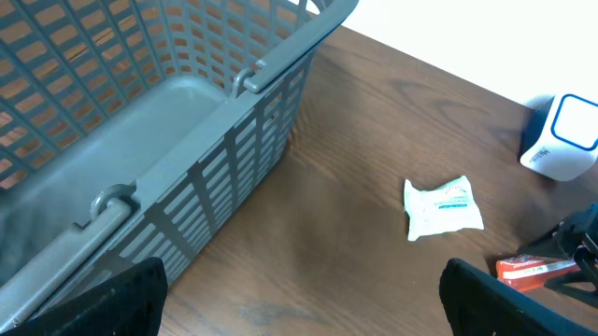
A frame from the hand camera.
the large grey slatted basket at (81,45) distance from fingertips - 41 cm.
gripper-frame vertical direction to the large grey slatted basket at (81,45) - Up.
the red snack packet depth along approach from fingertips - 23 cm.
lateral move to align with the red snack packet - Right: 30 cm.
